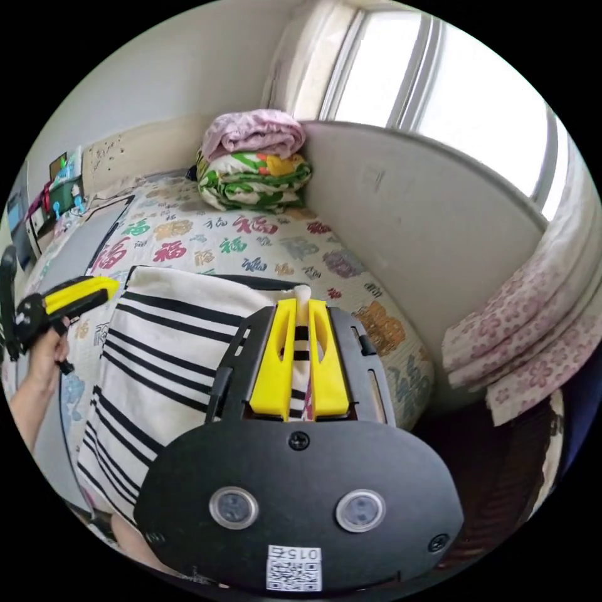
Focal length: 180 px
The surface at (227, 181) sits 0.895 m from the camera.
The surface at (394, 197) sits 0.600 m from the camera.
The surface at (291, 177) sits 1.021 m from the camera.
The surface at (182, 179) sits 1.393 m from the camera.
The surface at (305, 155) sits 1.015 m from the camera.
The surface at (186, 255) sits 0.702 m from the camera.
